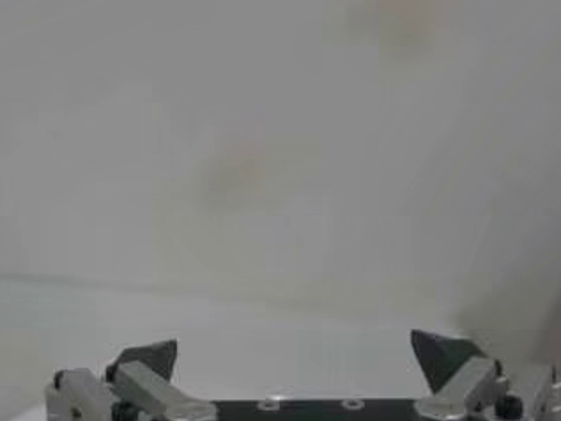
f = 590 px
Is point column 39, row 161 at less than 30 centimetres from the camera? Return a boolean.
false

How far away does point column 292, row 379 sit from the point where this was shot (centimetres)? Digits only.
59.4

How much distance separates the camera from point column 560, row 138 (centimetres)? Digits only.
59.5

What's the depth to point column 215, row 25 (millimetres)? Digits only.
551

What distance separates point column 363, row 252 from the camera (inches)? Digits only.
24.6

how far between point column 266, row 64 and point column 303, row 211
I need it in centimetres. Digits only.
15.3

